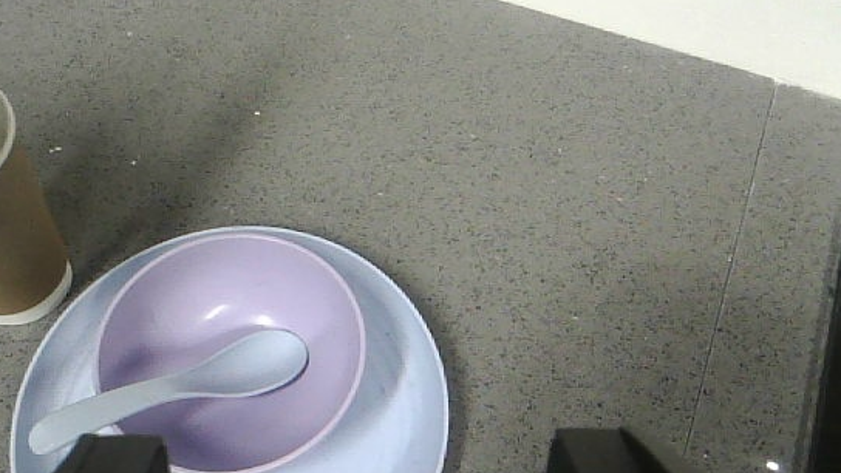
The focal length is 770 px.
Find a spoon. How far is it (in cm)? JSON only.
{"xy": [269, 359], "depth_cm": 42.0}
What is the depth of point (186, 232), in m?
0.49
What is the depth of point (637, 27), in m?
0.58
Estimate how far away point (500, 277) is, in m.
0.47
